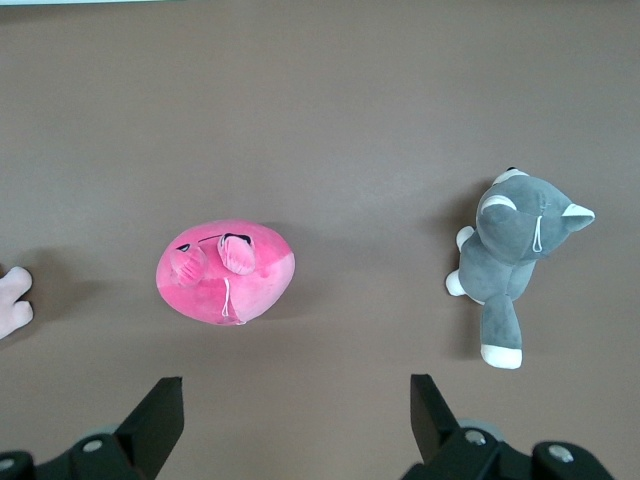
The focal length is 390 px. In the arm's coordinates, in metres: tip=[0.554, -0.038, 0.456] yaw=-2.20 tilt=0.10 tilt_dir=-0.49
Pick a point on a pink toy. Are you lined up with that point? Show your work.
Pink toy: pixel (225, 270)
Where the gripper would land: (317, 274)
Error right in the image ≈ -0.107 m
Error up in the image ≈ 0.023 m
Image right, in the arm's axes = (cos(yaw), sin(yaw)) = (cos(-2.20), sin(-2.20)) = (-0.589, -0.808)
Image up, in the arm's axes = (-sin(yaw), cos(yaw)) = (0.808, -0.589)
Move = error right * image right + error up * image up = -0.107 * (-0.589, -0.808) + 0.023 * (0.808, -0.589) = (0.082, 0.073) m
Goal = tip + move = (0.554, -0.038) + (0.082, 0.073) = (0.636, 0.035) m
Length of the move = sqrt(0.082^2 + 0.073^2) = 0.110 m
Lined up (within 0.02 m)? 0.110 >= 0.02, so no
